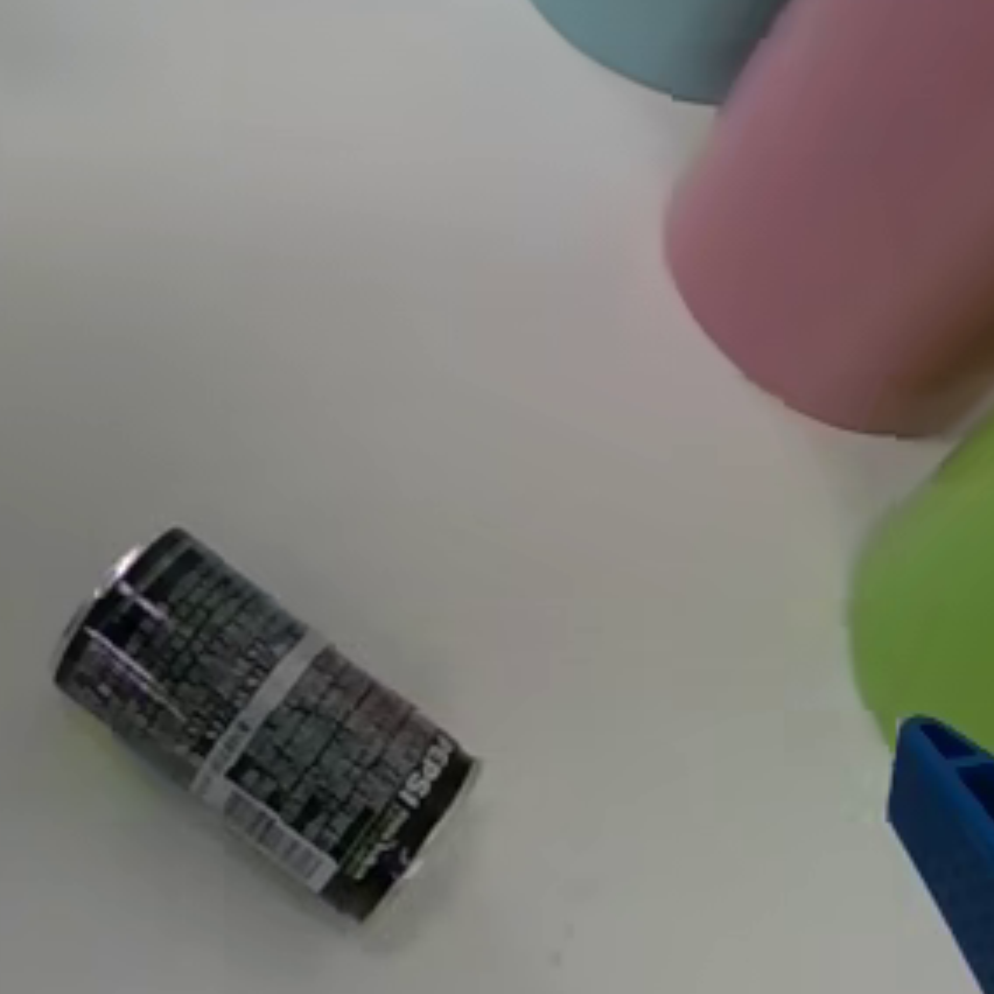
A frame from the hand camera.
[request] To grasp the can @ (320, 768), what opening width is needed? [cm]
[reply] Probably around 4.9 cm.
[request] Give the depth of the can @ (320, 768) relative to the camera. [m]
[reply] About 0.334 m from the camera.
